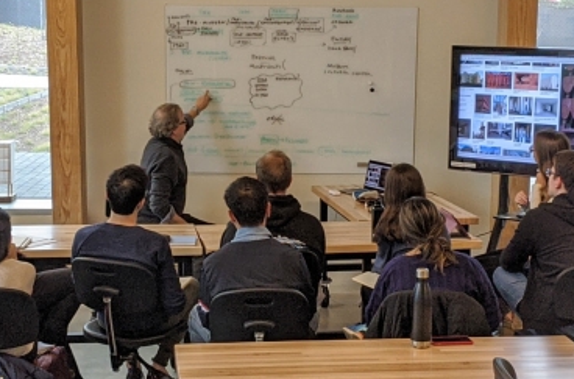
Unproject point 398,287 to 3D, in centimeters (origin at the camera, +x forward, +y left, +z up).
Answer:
(414, -42, -37)

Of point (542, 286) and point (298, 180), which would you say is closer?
point (542, 286)

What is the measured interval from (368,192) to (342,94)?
1.16 metres

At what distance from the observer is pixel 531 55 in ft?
21.5

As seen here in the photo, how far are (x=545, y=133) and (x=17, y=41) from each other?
12.8 ft

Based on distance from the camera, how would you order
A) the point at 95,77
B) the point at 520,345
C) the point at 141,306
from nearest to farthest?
the point at 520,345, the point at 141,306, the point at 95,77

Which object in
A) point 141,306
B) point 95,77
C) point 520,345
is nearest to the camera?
point 520,345

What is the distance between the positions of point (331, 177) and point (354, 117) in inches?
17.8

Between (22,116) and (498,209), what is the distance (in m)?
3.37

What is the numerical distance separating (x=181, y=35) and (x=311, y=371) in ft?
14.7

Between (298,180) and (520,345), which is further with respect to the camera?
(298,180)

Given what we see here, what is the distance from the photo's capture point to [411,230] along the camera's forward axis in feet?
13.5

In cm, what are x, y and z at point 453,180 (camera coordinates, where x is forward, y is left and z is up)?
(792, -119, 7)

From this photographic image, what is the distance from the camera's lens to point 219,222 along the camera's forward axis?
25.5 ft

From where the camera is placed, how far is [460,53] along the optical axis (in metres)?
6.82

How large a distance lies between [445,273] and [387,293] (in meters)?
0.23

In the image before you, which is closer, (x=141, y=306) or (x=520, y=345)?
(x=520, y=345)

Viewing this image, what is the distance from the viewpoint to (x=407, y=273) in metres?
4.13

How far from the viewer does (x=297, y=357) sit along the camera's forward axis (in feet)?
12.1

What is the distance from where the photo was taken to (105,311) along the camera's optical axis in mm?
4623

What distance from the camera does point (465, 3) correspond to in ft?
25.2

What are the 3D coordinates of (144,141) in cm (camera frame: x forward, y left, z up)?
(767, 100, 34)

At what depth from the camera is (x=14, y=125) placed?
7758 mm
